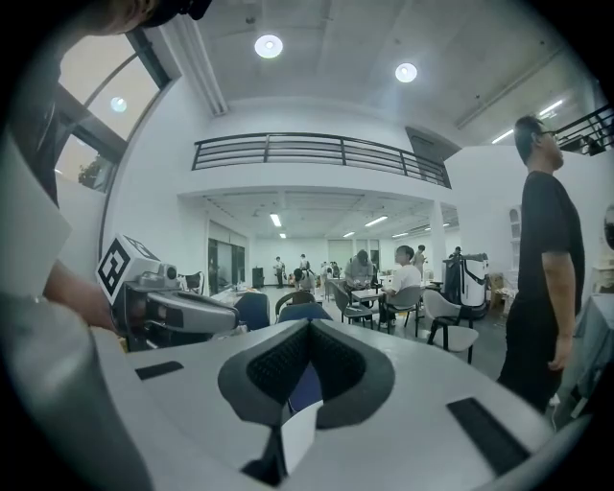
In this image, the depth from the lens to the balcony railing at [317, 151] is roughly 108.1 inches.
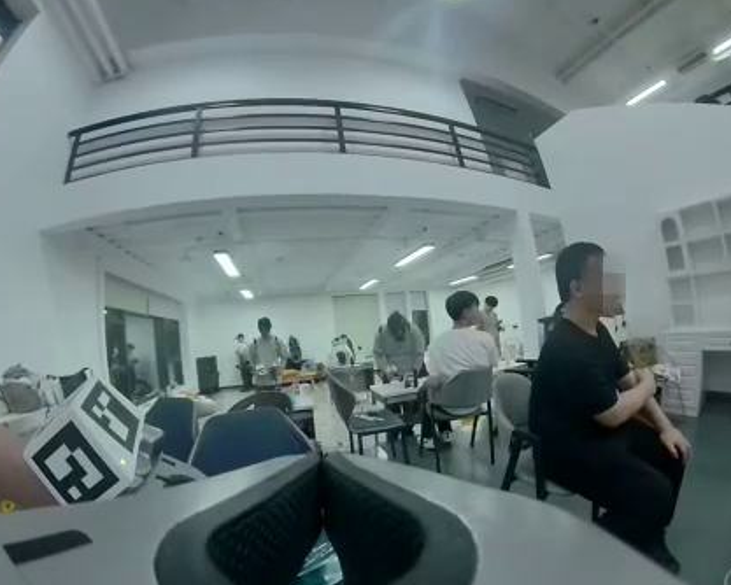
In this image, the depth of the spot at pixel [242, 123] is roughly 101.4 inches.
